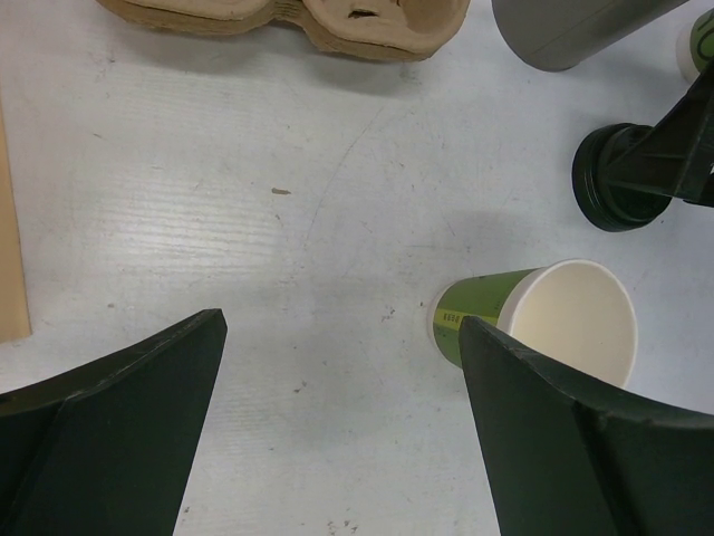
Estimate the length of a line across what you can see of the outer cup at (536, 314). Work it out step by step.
True size ≈ 12.2 cm
Opposite edges: (434, 301), (636, 327)
Size in pixels = √((636 - 434)² + (327 - 301)²) = 204 px
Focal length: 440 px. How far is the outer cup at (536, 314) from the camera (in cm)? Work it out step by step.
Distance from the camera = focal length · true size / size in pixels = 440 · 12.2 / 204 = 26.3 cm
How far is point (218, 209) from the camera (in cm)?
27.6
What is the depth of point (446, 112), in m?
0.33
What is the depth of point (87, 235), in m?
0.25
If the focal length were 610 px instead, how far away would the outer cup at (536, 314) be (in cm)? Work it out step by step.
Distance from the camera = focal length · true size / size in pixels = 610 · 12.2 / 204 = 36.5 cm
